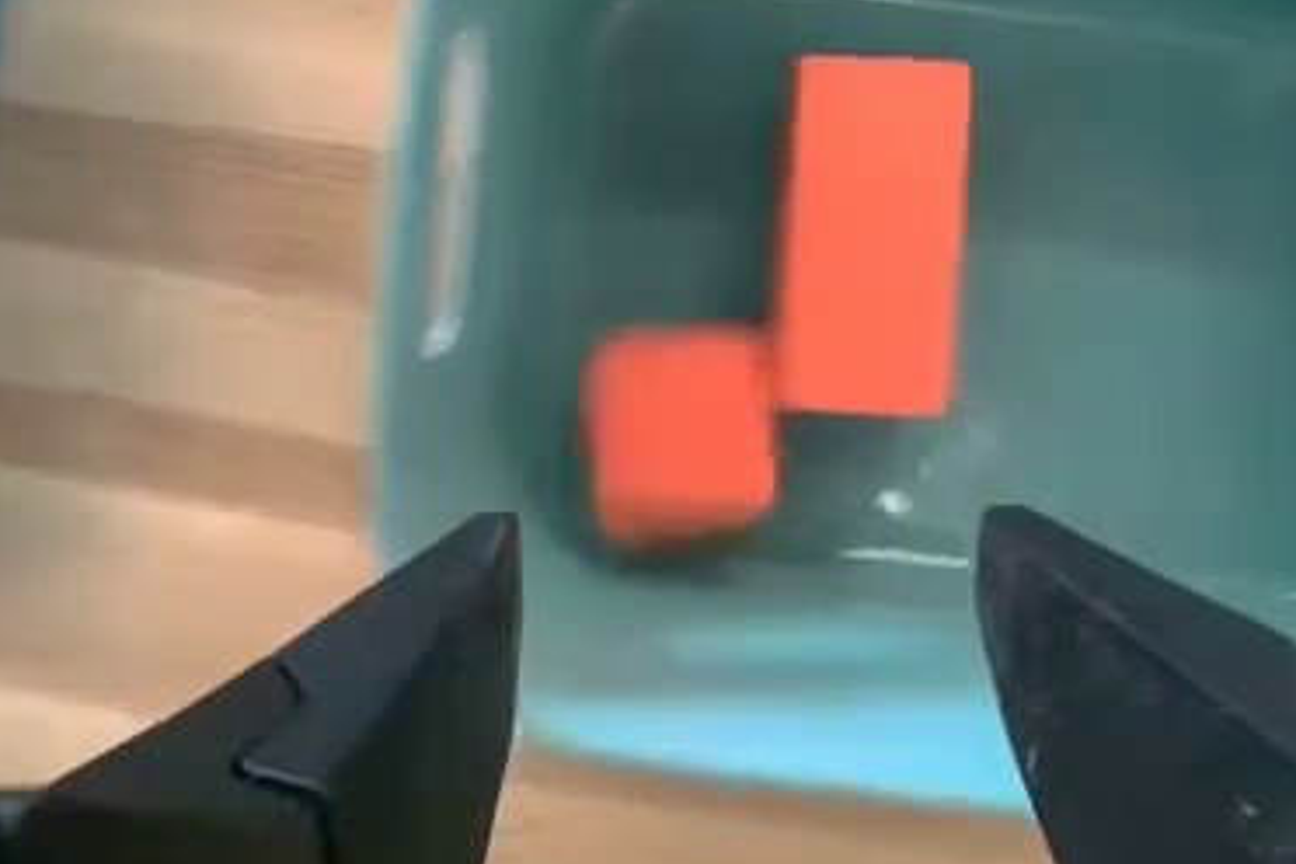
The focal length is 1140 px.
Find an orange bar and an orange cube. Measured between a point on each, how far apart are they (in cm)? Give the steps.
Orange bar: pixel (872, 228), depth ≈ 19.4 cm
Orange cube: pixel (677, 430), depth ≈ 19.4 cm
Difference in the image plane ≈ 4.8 cm
Depth difference = 19.4 − 19.4 = 0.0 cm
Total distance = √(difference in the image plane² + depth difference²) = √(4.8² + 0.0²) = 4.8 cm
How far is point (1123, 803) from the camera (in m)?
0.080
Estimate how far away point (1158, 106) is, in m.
0.229
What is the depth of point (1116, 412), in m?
0.234
